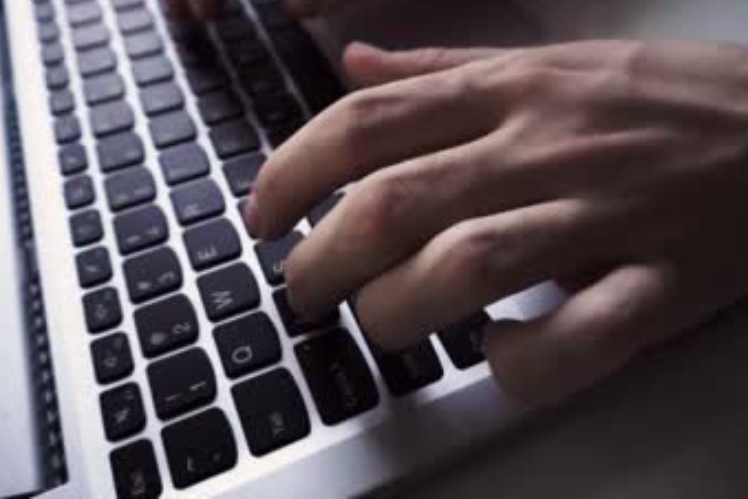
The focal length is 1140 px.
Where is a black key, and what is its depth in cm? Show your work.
Pixel: (336, 376)
Edge pixels: (318, 336), (354, 413)
Size in the image = √((354 − 318)² + (413 − 336)²) = 85 px
True size ≈ 2.5 cm
Depth = focal length × true size ÷ size in the image = 1140 × 2.5 ÷ 85 = 33.5 cm
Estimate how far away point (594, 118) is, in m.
0.356
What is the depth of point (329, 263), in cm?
33.4
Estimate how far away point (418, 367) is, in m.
0.335
